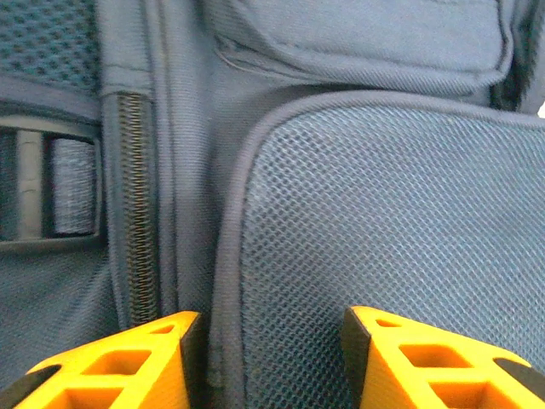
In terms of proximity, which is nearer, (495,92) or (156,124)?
(156,124)

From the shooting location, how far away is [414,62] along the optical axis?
115 millimetres

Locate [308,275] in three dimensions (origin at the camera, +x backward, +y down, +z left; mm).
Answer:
(-94, 20, -11)

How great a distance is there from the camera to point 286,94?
4.23 inches

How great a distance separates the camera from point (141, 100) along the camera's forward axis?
89mm

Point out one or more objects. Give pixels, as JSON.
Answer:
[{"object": "mesh pocket", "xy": [383, 221]}]

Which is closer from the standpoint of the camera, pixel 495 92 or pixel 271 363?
pixel 271 363

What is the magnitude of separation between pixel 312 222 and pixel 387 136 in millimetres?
37

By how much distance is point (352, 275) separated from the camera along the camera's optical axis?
3.85 inches

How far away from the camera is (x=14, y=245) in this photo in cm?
8.9

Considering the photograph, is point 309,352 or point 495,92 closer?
point 309,352

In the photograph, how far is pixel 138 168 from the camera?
0.090 metres

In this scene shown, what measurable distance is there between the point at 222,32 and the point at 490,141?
94 mm

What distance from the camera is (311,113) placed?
99 mm

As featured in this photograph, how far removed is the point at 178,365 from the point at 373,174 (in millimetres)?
75

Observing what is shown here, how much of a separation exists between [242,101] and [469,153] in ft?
0.252

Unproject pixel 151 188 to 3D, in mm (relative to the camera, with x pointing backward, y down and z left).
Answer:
(-92, -4, 33)

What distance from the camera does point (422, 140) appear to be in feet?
0.348
